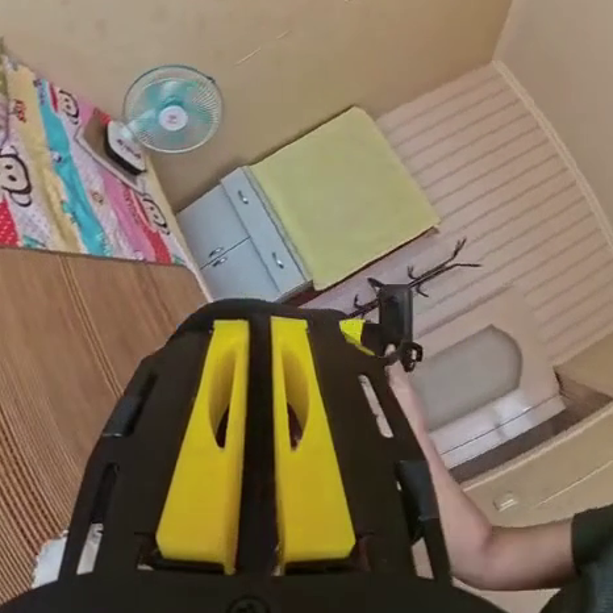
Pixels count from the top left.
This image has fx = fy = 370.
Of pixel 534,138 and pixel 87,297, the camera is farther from pixel 534,138.
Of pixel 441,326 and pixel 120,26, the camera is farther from pixel 441,326.
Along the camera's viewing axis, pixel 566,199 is 2.34 m out.
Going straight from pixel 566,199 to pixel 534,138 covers 0.50 m.
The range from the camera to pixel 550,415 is 2.35 m.
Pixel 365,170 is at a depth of 2.20 m.
